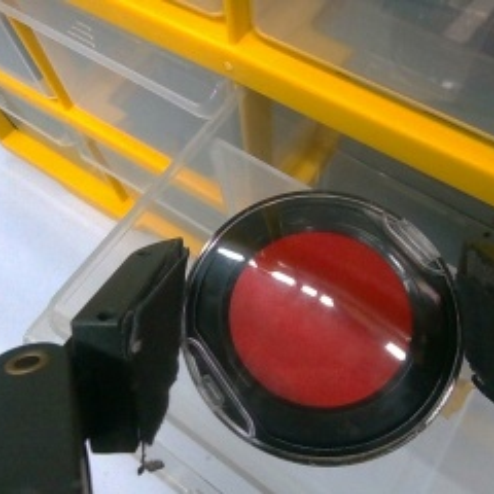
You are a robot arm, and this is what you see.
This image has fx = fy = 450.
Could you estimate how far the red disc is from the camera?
0.084 m
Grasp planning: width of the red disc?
0.033 m
